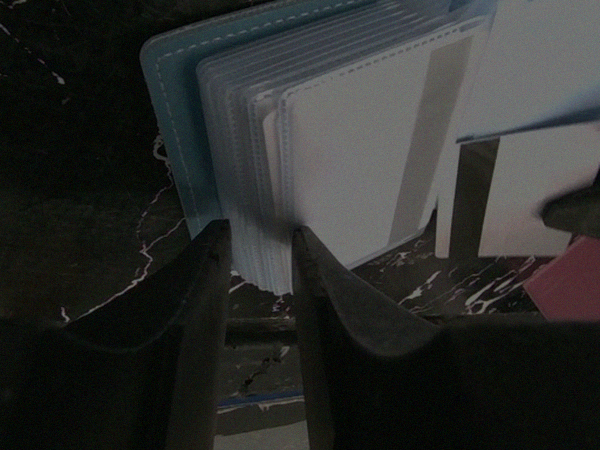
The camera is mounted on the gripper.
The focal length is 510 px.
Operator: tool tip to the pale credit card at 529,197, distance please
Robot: 10.9 cm.
